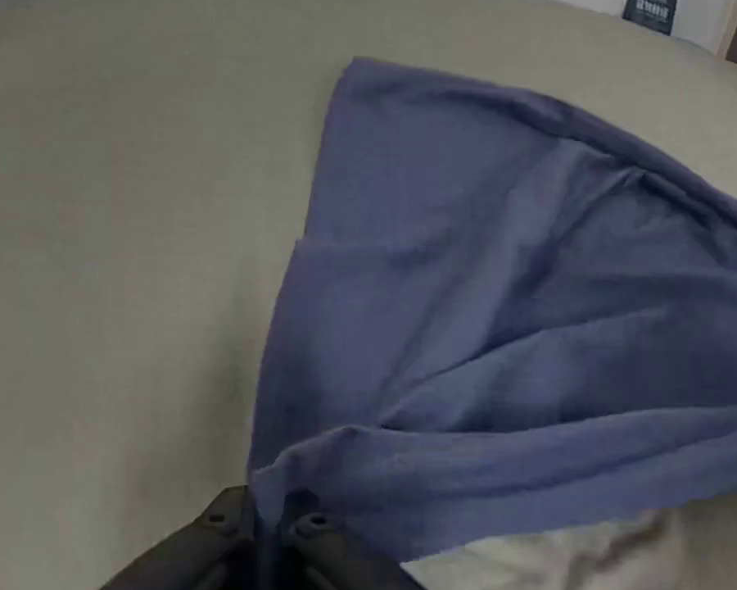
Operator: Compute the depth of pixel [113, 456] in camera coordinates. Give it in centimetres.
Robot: 17.7 centimetres
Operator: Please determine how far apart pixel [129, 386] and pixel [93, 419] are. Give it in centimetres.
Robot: 2.4 centimetres
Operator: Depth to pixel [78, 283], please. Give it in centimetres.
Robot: 22.7 centimetres
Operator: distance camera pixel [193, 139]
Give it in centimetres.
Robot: 31.8 centimetres
